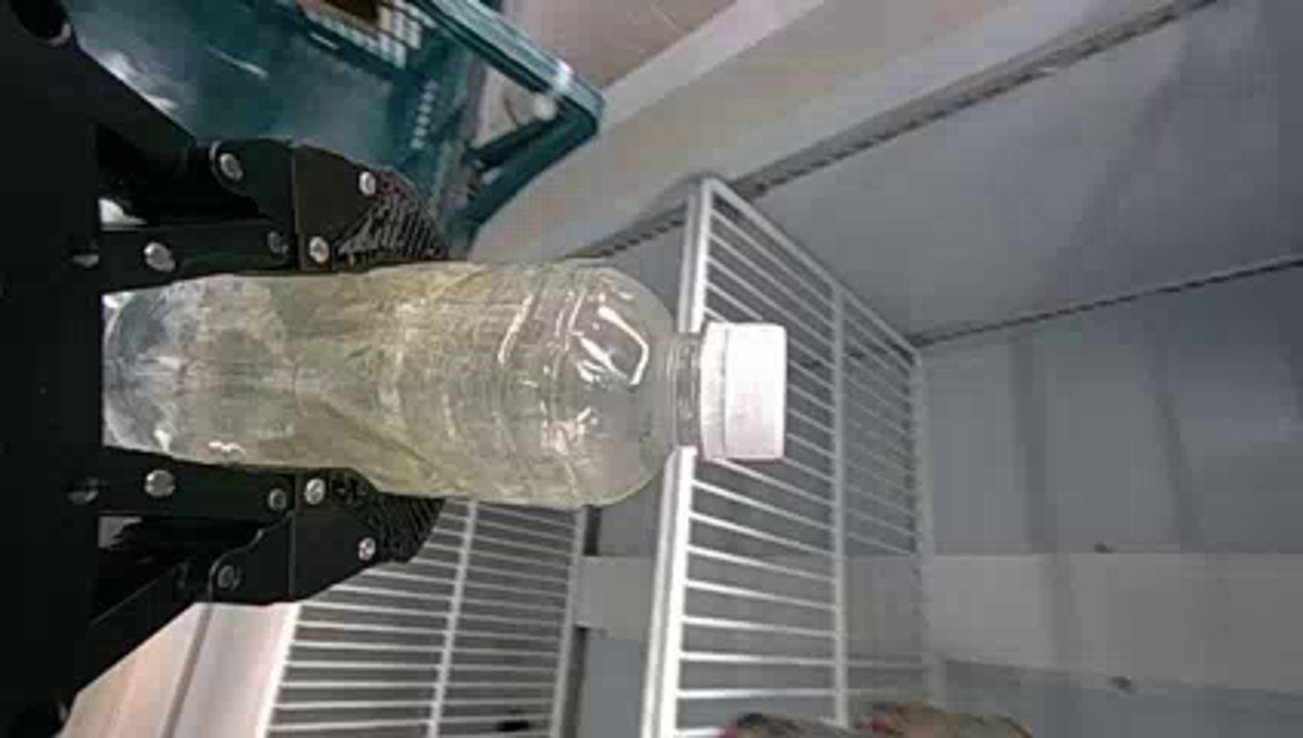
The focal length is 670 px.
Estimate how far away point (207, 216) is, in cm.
12.4
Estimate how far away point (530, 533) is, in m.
0.823
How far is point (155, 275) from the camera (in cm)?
10.4
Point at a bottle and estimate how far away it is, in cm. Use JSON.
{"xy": [487, 382], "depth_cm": 13.6}
